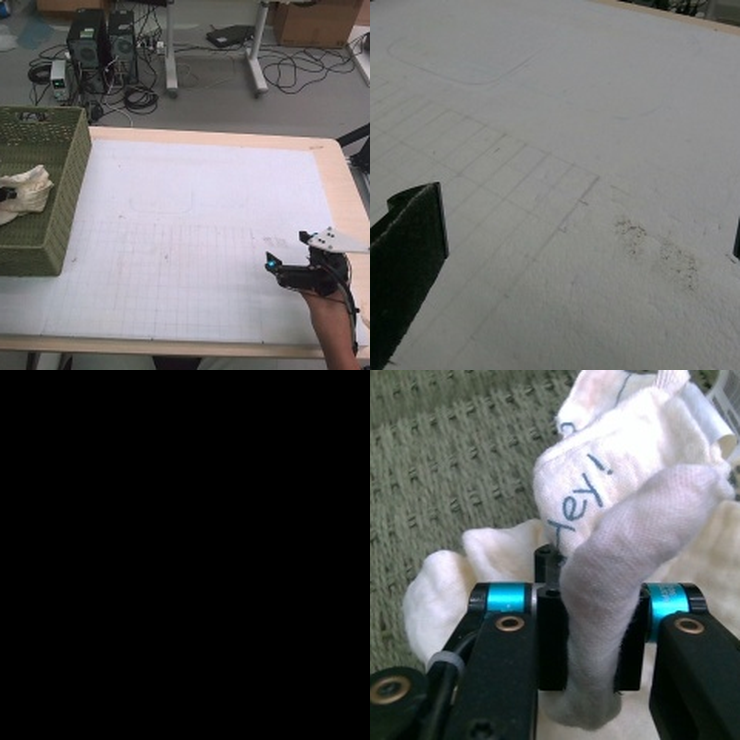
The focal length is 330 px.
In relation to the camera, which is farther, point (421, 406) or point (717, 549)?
point (421, 406)

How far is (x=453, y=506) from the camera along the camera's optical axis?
15.6 cm

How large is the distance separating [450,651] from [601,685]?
0.040 m

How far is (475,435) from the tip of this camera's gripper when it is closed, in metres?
0.097

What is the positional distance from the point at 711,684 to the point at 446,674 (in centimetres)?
4.6

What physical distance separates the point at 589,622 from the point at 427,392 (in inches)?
6.36

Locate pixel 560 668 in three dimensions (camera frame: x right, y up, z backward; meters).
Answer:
(0.001, -0.030, -0.087)

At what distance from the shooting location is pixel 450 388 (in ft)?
0.577

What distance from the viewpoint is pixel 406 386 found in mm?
178

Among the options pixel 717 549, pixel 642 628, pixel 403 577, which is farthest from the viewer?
pixel 403 577

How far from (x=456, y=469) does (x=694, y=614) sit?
12.8 centimetres

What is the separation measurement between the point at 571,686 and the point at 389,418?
6.44 inches

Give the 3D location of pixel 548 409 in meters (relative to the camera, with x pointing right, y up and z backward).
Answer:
(-0.004, 0.074, -0.169)

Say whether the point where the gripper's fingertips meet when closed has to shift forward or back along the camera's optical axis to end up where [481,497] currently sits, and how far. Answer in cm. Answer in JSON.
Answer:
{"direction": "forward", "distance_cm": 4.4}

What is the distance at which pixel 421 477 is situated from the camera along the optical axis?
0.528 ft

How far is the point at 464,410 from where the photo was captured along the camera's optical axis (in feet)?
0.561

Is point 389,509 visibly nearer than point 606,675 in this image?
No

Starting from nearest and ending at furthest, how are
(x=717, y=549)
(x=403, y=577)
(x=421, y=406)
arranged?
(x=717, y=549), (x=403, y=577), (x=421, y=406)

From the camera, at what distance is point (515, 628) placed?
70 mm

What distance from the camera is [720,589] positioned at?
122 millimetres

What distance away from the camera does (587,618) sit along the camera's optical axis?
0.251 feet

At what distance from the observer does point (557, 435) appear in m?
0.166

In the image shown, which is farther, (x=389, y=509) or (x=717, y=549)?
(x=389, y=509)

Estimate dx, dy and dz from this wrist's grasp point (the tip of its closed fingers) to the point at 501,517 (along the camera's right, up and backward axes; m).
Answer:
(-0.032, 0.024, -0.040)

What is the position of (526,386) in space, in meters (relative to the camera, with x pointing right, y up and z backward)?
(-0.015, 0.088, -0.173)

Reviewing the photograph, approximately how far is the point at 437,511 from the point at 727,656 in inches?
5.26

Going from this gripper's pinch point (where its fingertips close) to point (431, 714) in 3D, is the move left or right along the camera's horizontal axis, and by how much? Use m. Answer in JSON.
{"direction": "left", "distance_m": 0.027}
